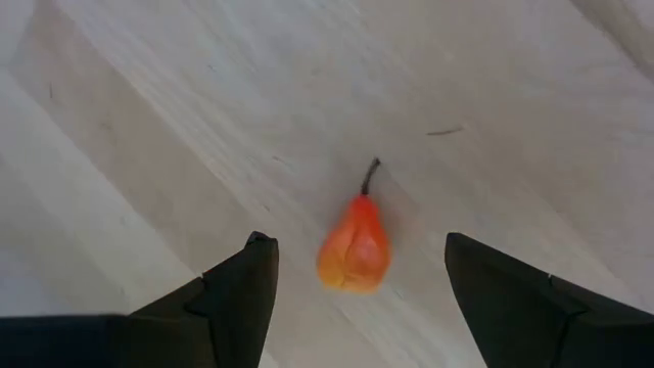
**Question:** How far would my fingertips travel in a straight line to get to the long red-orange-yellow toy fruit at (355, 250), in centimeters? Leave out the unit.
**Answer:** 0.6

